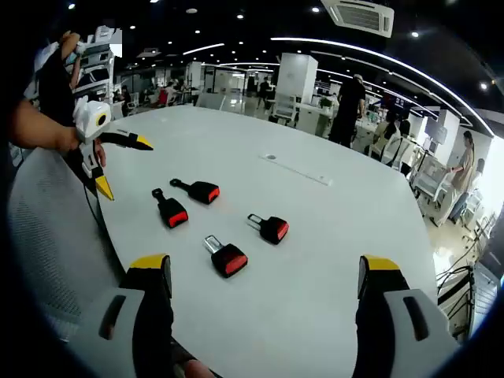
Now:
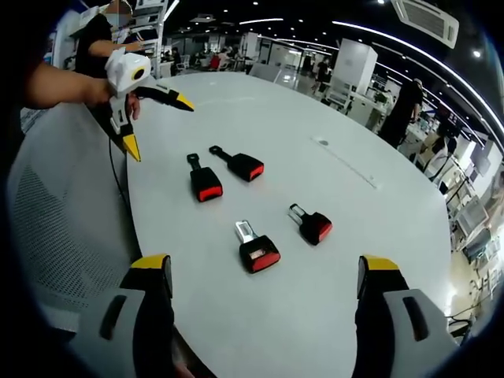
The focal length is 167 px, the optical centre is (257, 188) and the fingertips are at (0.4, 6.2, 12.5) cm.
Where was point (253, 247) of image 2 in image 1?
[222, 255]
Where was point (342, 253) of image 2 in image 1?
[304, 247]
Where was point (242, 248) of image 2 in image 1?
[214, 258]
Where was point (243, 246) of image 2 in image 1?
[214, 256]
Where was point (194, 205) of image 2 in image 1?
[166, 232]
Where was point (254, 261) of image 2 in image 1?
[226, 267]
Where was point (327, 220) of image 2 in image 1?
[282, 220]
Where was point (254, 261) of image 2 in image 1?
[226, 267]
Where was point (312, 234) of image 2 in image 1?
[271, 235]
